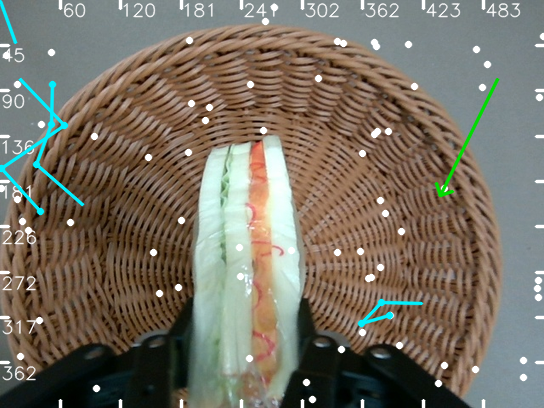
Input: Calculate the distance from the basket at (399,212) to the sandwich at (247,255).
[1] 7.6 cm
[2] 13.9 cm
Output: 2
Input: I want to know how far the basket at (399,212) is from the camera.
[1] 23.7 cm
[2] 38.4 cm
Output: 1
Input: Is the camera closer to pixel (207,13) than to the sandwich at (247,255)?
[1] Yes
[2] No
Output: 2
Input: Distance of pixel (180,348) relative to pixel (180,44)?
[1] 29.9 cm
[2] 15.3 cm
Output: 2
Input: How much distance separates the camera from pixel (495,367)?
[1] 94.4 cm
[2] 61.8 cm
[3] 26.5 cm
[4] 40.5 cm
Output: 3
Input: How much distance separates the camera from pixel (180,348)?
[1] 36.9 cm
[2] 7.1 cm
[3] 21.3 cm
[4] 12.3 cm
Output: 4
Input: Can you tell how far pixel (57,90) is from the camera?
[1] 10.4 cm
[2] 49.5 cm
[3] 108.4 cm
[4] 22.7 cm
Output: 4
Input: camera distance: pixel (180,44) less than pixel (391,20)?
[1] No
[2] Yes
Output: 2
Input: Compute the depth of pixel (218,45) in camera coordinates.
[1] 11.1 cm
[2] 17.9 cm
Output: 2
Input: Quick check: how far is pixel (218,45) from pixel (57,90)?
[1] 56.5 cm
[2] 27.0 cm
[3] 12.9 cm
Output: 3
